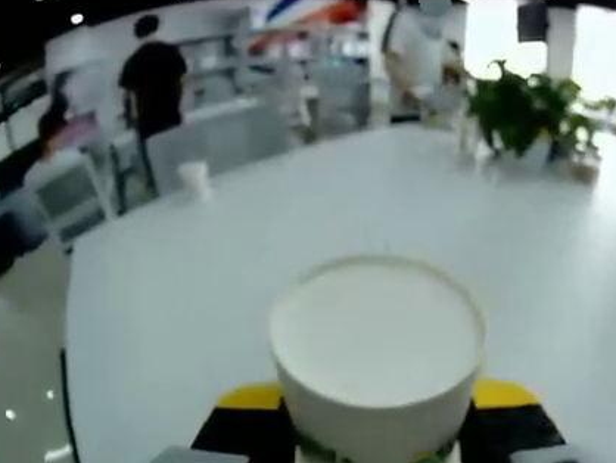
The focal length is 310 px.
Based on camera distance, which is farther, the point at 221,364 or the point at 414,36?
the point at 414,36

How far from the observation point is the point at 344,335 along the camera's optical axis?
0.07 metres

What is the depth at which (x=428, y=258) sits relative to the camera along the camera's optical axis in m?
0.42

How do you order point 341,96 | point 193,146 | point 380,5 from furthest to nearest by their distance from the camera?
point 380,5
point 341,96
point 193,146

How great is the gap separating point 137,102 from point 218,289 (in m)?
2.00

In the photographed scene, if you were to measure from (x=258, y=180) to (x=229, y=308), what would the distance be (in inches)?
18.41

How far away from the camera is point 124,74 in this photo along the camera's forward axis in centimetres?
168.0

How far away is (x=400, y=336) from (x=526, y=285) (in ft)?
1.26

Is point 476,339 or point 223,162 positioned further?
point 223,162

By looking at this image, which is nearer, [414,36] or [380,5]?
[414,36]

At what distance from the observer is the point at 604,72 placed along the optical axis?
2646mm

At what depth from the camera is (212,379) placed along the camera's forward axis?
11.82 inches

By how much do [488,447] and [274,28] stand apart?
5.57 m

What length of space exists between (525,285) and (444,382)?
38.9 cm

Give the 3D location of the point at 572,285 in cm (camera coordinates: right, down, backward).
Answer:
(36.3, 7.2, -31.8)

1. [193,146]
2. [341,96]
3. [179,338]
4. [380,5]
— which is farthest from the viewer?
[380,5]

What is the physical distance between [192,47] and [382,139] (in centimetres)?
430.5

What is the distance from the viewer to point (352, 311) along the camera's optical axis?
0.243 ft

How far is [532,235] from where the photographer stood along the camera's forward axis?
43.6cm

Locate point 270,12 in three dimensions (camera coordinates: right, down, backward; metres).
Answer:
(-0.798, -3.588, -4.265)

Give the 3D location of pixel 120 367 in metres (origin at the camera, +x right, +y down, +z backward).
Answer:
(-0.248, 0.163, -0.320)

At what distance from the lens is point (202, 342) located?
0.35 m

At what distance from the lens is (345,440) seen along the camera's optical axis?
0.203 feet
